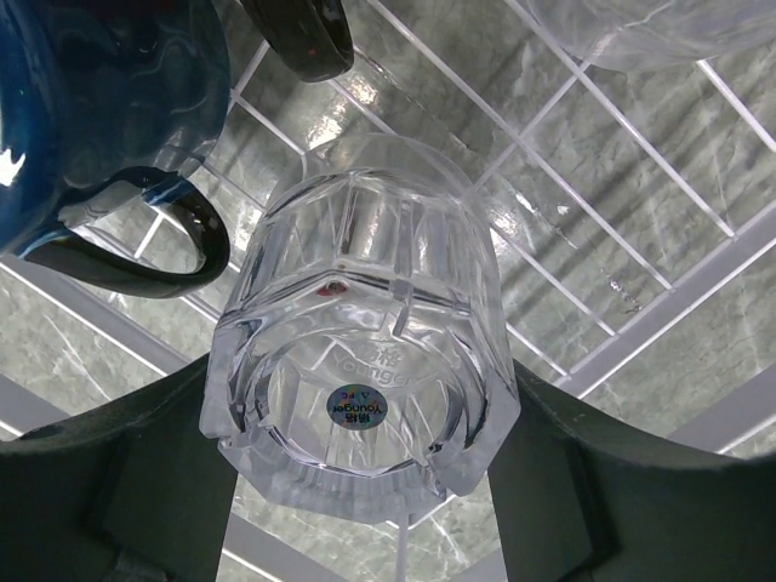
sideways move needed to align with the navy mug seen at (114, 85)?
A: left: 54 mm B: right: 54 mm
A: left: 54 mm
